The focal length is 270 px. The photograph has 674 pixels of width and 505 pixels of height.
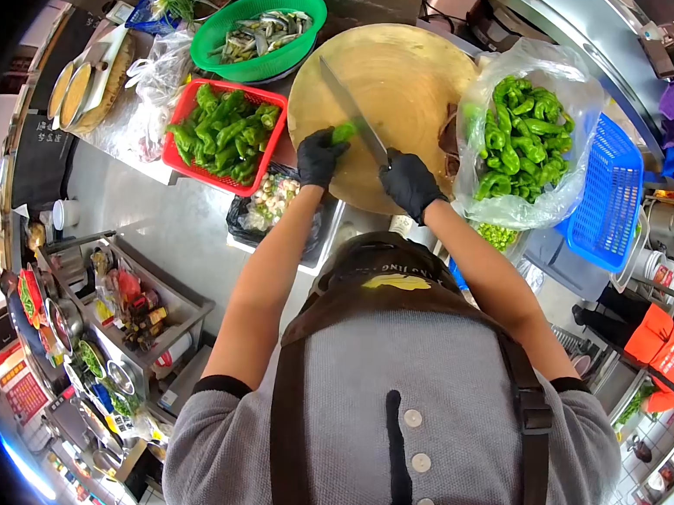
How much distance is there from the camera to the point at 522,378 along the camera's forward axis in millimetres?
151

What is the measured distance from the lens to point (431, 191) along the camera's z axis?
0.364 metres

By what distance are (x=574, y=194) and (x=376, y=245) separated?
1.349 ft

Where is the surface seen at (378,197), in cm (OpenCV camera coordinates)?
(7.8, -10.5, 50.3)

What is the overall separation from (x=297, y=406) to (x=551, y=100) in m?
0.729

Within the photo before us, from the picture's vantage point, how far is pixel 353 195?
1.690 ft

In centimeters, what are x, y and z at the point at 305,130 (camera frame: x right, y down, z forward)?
(-6.7, -24.3, 49.1)

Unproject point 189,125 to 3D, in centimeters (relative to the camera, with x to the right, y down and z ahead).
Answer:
(-36.5, -30.3, 52.0)

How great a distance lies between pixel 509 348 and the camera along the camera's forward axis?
181 millimetres

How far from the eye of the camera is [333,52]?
0.455 m

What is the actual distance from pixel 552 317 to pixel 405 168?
2056 mm

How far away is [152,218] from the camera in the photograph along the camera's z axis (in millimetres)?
1520

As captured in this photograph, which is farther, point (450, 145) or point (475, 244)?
point (450, 145)

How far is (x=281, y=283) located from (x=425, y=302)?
0.664 ft

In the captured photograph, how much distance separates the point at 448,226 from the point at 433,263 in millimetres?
137

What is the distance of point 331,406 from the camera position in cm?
16.0

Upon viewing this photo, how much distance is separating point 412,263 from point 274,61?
49.9cm

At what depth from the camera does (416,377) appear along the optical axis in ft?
0.559

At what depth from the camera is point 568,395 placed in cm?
14.5
